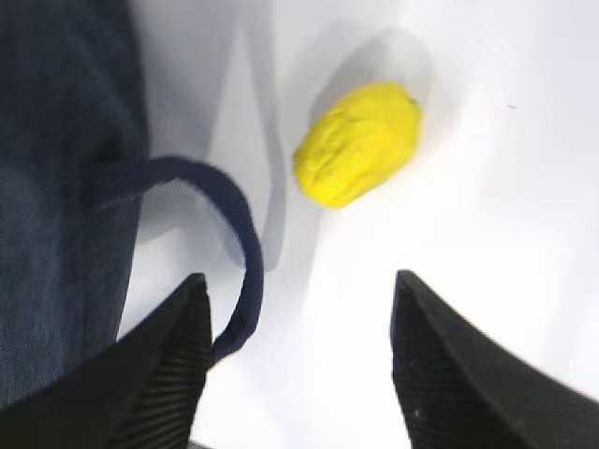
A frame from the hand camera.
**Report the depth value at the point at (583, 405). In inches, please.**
2.6 in

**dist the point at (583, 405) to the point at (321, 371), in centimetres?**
26.1 cm

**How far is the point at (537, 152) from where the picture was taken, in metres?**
0.235 m

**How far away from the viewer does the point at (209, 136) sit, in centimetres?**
34.1 cm

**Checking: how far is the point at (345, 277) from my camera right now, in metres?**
0.296 m

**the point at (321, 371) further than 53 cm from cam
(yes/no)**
No

